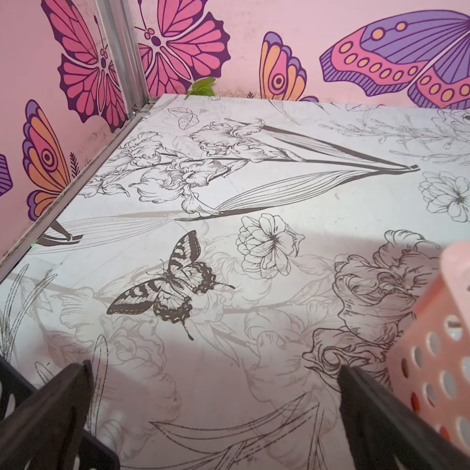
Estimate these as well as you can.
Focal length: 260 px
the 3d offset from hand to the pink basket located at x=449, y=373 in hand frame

3.2in to the right, then 0.2in up, then 0.0in back

